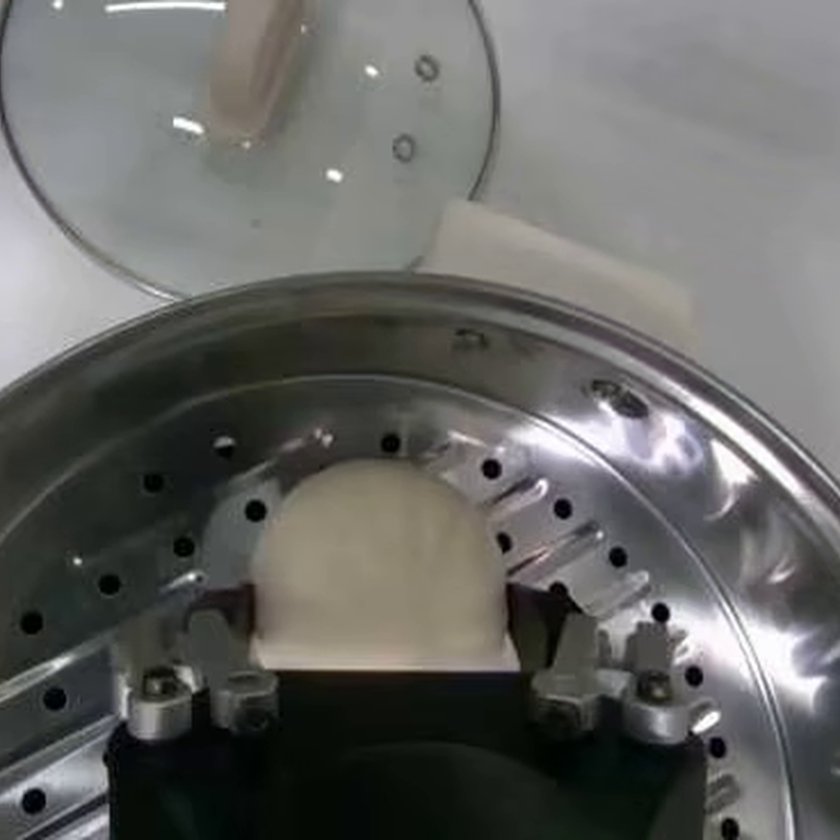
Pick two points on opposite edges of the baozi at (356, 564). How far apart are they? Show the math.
Physical span ≈ 7.8 cm
Opposite edges: (252, 564), (505, 564)
Span in the image = 505 - 252 = 253 px
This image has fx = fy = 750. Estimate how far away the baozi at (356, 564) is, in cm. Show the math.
Distance = focal length * physical span / span in the image = 750 * 7.8 / 253 = 23.1 cm
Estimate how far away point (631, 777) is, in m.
0.14
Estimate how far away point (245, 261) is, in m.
0.40
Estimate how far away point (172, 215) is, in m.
0.40
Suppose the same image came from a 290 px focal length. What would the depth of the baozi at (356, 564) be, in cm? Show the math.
Distance = focal length * physical span / span in the image = 290 * 7.8 / 253 = 8.9 cm
